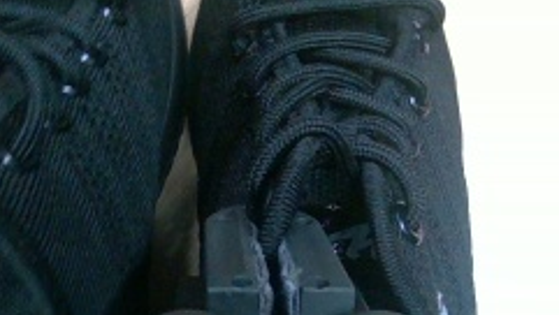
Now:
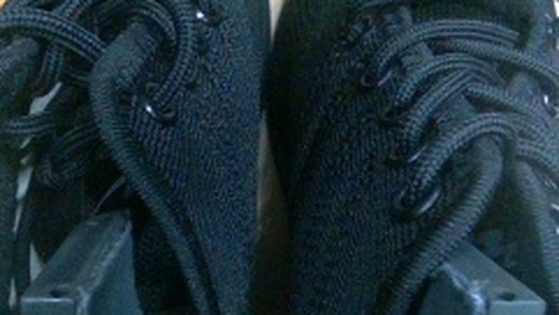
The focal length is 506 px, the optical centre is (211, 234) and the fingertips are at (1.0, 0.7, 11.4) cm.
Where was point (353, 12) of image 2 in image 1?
[234, 29]
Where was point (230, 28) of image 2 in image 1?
[120, 65]
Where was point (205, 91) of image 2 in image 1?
[82, 131]
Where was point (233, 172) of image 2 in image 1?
[113, 205]
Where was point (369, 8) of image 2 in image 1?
[248, 24]
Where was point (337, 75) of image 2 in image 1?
[228, 88]
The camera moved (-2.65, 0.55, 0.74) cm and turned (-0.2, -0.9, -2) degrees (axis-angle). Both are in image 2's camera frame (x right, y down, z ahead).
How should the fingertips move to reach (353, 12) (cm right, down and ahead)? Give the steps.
In image 1: (234, 29)
Lens distortion: small
Without the rotation = (234, 29) rotated by (0.2, 0.9, 2) degrees = (249, 28)
Disparity in x = 249 − 353 = -104 px
Pixels from centre = 249 − 211 = 38 px
Depth = (focal length × move right − pixels from centre × move ahead) / disparity = (506 × (-2.65) − 38 × 0.74) / (-104) = (-1340.9 − 28.12) / (-104) = -1369.02 / (-104) = 13.2 cm
Right of the camera = (x − centre x) × depth / focal length = (353 − 211) × 13.2 / 506 = 3.7 cm
Down from the camera = (y − centre y) × depth / focal length = (12 − 234) × 13.2 / 506 = -5.8 cm
Offset = (right, down, depth) − fingertips = (3.7, -5.8, 13.2) − (1.0, 0.7, 11.4) = (2.7, -6.5, 1.8) cm
Is that point where the fingertips would close? no
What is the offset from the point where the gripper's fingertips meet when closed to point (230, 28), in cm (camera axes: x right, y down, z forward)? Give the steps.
In image 1: (120, 65)
Lens distortion: small
Without the rotation = (120, 65) rotated by (0.2, 0.9, 2) degrees = (134, 61)
Disparity in x = 134 − 230 = -96 px
Pixels from centre = 134 − 211 = -77 px
Depth = (focal length × move right − pixels from centre × move ahead) / disparity = (506 × (-2.65) − (-77) × 0.74) / (-96) = (-1340.9 − (-56.98)) / (-96) = -1283.92 / (-96) = 13.4 cm
Right of the camera = (x − centre x) × depth / focal length = (230 − 211) × 13.4 / 506 = 0.5 cm
Down from the camera = (y − centre y) × depth / focal length = (28 − 234) × 13.4 / 506 = -5.5 cm
Offset = (right, down, depth) − fingertips = (0.5, -5.5, 13.4) − (1.0, 0.7, 11.4) = (-0.5, -6.2, 2.0) cm
Is that point where the fingertips would close? no
